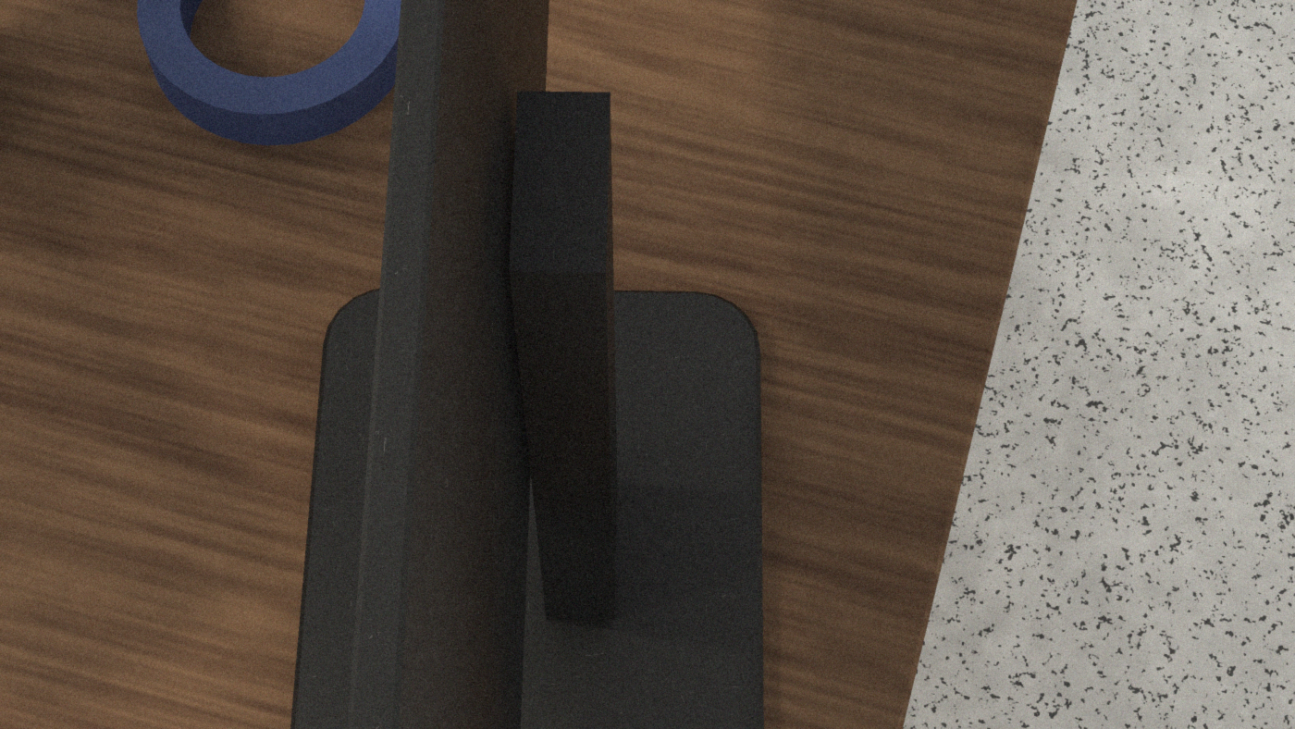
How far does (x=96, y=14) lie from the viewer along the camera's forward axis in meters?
0.950

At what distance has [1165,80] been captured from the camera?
1820 mm

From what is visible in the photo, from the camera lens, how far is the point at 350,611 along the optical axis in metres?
0.824

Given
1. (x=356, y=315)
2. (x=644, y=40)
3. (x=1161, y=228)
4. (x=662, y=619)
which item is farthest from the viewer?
(x=1161, y=228)

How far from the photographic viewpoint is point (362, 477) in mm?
848

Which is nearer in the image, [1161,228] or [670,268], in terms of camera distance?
[670,268]

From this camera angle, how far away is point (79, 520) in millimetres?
850

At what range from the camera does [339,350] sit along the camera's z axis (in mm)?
871

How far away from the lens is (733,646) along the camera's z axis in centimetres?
81.9

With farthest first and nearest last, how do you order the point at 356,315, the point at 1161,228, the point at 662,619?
the point at 1161,228 > the point at 356,315 > the point at 662,619

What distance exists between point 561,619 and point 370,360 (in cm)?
13.0

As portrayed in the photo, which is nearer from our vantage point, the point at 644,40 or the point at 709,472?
the point at 709,472

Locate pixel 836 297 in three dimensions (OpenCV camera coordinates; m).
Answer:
(0.075, -0.027, 0.893)

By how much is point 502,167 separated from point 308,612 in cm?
30.1

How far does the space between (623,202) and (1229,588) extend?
869mm

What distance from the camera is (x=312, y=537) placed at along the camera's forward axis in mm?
837

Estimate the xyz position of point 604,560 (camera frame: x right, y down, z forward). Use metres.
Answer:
(-0.015, 0.067, 0.768)

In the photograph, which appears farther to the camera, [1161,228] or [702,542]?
[1161,228]

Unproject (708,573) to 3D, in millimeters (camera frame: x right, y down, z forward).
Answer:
(22, 77, 832)

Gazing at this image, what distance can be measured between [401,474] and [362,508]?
18.91 inches

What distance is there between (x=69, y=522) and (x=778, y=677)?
27.3 cm

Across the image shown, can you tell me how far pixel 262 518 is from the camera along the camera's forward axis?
0.851 meters

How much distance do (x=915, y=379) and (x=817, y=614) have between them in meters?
0.105
